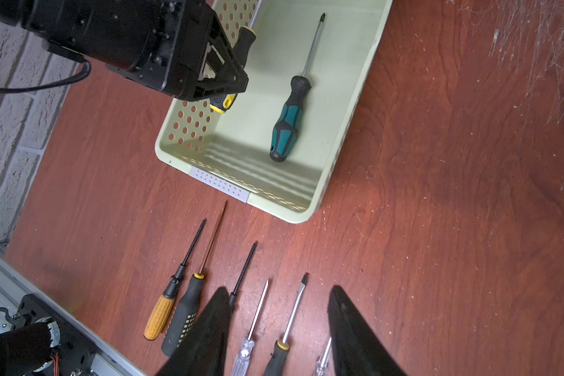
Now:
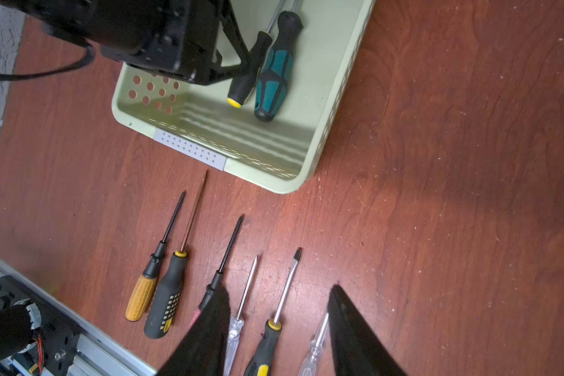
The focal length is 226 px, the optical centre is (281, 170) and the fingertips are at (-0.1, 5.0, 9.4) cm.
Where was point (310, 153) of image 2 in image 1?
[318, 189]
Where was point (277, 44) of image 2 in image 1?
[289, 101]
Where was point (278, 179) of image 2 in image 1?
[291, 211]
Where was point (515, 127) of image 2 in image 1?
[485, 174]
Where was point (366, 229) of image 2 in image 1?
[364, 257]
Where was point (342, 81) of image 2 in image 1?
[345, 129]
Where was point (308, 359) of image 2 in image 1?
out of view
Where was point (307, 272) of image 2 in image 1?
[313, 296]
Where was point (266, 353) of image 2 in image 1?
[274, 372]
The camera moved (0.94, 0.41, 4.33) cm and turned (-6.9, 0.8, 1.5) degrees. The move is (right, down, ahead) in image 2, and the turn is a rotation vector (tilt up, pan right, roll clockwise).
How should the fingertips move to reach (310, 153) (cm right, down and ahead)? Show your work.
Same point in image 1: (318, 189)
Lens distortion: small, but non-square pixels can throw off triangulation
Estimated depth ≈ 15.6 cm
Right of the camera = (x − centre x) × depth ÷ focal length = (310 − 281) × 15.6 ÷ 226 = 2.0 cm
Down from the camera = (y − centre y) × depth ÷ focal length = (153 − 170) × 15.6 ÷ 226 = -1.2 cm
Offset = (right, down, depth) − fingertips = (2.0, -1.2, 15.6) − (-0.1, 5.0, 9.4) = (2.1, -6.2, 6.2) cm
Would closing now pinch that exact spot? no
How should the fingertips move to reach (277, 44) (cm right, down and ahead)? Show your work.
Same point in image 1: (289, 101)
Lens distortion: small, but non-square pixels can throw off triangulation
Estimated depth ≈ 23.5 cm
Right of the camera ≈ -0.4 cm
Down from the camera ≈ -12.2 cm
Offset = (right, down, depth) − fingertips = (-0.4, -12.2, 23.5) − (-0.1, 5.0, 9.4) = (-0.3, -17.2, 14.1) cm
Would closing now pinch that exact spot? no
